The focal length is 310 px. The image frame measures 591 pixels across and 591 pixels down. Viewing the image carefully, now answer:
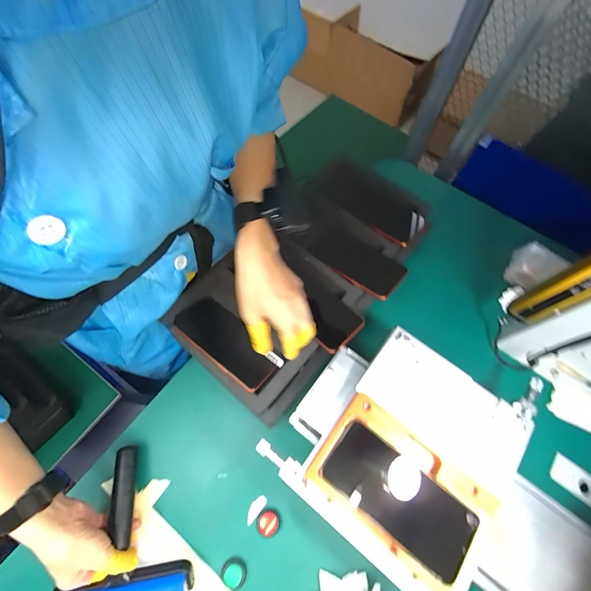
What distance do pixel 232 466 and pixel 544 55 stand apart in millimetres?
805

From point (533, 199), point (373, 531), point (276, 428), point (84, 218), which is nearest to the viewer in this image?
point (84, 218)

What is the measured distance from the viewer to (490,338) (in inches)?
21.18

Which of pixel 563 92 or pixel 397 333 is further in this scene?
pixel 563 92

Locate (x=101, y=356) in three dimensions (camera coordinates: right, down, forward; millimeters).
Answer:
(-316, 99, 504)

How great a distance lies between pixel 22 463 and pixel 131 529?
0.531 ft

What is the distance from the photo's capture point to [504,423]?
383 mm

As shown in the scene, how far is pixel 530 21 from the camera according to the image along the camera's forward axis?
486 millimetres

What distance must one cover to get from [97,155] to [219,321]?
13.56 inches

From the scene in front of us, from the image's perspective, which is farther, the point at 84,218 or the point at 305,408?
the point at 305,408

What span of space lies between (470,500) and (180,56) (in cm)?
45.9

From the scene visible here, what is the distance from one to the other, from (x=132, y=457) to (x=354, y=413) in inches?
12.41

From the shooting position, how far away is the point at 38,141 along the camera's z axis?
0.535ft

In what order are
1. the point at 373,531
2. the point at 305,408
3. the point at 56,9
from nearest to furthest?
the point at 56,9
the point at 373,531
the point at 305,408

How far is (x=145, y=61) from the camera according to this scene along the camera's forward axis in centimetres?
16.5

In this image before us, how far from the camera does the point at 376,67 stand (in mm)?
1350

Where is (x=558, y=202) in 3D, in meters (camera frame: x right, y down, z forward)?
(0.492, -0.173, 0.578)

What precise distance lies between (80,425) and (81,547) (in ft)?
1.209

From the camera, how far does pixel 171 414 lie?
0.479m

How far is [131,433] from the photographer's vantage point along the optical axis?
18.37 inches

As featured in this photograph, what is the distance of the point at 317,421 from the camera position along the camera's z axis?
401mm

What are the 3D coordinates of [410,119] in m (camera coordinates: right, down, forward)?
(0.541, -0.827, 1.454)

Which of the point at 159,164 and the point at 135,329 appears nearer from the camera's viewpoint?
the point at 159,164
